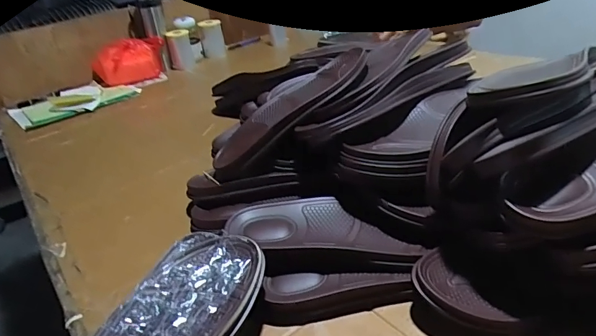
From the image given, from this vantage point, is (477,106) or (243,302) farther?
(477,106)

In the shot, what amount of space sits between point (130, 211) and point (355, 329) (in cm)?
36.9

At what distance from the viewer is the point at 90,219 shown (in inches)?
23.41

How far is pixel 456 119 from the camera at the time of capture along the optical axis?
431mm

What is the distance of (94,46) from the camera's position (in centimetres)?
125.5

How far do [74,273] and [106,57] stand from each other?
0.839 metres

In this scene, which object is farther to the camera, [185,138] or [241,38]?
[241,38]

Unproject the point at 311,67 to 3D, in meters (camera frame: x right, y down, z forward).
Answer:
(0.023, -0.172, 0.748)

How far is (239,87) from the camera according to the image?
0.877 metres

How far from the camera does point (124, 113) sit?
1011 mm

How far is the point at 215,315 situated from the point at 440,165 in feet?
0.806

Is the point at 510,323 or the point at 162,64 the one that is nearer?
the point at 510,323

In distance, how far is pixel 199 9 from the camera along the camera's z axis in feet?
4.416

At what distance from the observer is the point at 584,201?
1.146 feet

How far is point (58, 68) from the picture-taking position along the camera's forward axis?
1.204m

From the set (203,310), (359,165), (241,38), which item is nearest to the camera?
(203,310)

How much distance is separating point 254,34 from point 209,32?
205 mm

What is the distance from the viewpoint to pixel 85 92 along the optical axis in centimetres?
111.7

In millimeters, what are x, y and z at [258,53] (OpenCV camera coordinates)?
(-126, -362, 1379)

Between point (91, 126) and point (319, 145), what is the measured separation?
67.9 centimetres

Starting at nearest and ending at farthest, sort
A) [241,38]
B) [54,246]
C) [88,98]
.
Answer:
[54,246] → [88,98] → [241,38]

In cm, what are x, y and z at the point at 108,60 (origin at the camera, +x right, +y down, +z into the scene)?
(-51.2, -29.1, 117.9)
